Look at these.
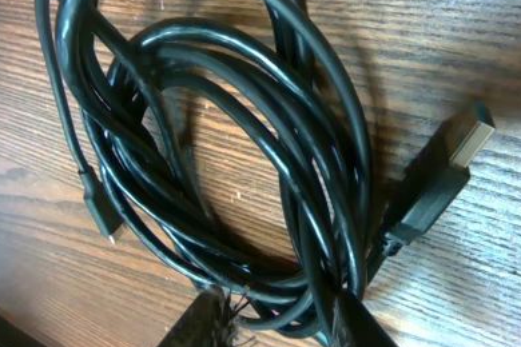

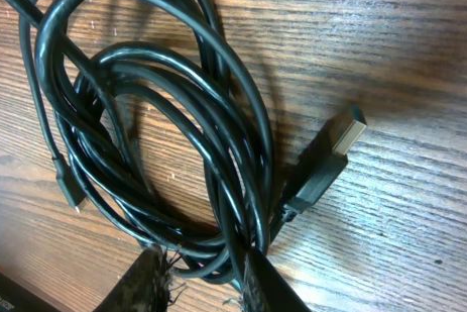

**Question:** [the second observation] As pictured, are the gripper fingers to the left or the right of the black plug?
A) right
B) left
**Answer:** B

